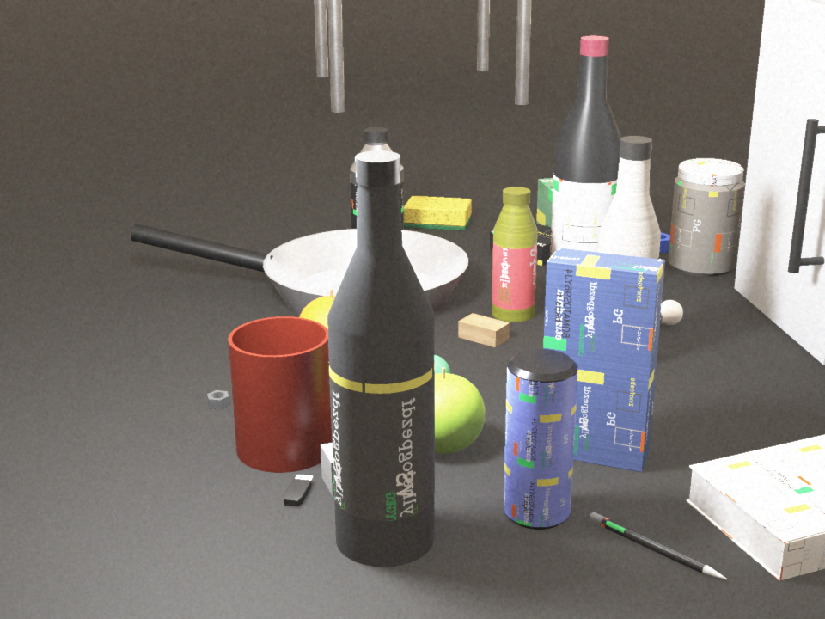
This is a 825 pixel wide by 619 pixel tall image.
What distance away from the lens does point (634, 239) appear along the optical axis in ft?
3.58

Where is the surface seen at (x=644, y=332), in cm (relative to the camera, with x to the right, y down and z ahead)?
(18.7, 1.8, 91.2)

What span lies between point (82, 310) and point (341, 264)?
0.32 meters

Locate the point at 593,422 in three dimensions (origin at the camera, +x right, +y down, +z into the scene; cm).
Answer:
(15.3, 9.6, 95.8)

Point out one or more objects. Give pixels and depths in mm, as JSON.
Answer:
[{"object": "sponge", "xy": [437, 213], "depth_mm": 1561}, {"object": "mug", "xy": [280, 393], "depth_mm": 935}]

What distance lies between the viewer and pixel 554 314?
93.5 cm

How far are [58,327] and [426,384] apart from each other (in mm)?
615

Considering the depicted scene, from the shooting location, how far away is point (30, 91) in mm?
2487

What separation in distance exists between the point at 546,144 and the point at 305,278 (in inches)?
30.27

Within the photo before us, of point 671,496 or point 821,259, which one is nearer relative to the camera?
point 671,496

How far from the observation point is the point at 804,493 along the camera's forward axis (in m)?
0.86

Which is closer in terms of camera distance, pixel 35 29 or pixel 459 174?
pixel 459 174

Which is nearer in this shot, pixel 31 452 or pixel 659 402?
pixel 31 452

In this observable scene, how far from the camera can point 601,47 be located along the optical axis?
1205 mm

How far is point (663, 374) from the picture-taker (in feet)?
3.73

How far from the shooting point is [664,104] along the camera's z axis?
2.32 meters

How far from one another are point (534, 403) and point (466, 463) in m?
0.16

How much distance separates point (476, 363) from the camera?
1164mm
